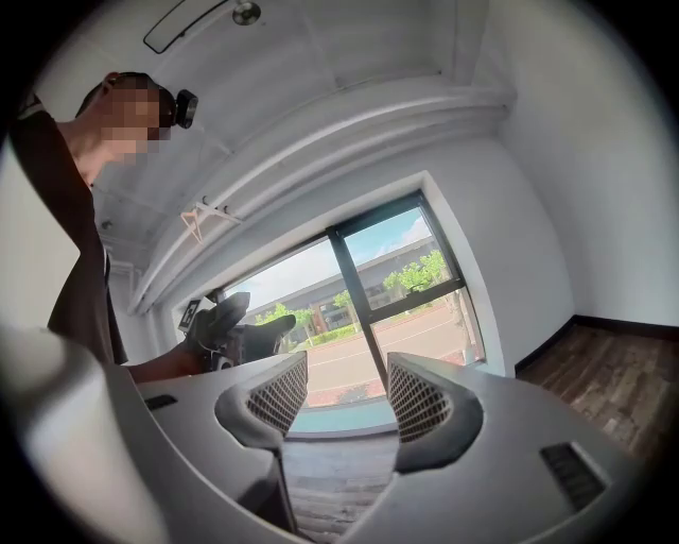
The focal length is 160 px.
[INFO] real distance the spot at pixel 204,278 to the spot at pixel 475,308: 2.440 m.
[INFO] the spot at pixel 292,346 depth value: 1.422 m.
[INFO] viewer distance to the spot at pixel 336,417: 1.134 m.
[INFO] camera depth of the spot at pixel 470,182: 0.845 m.
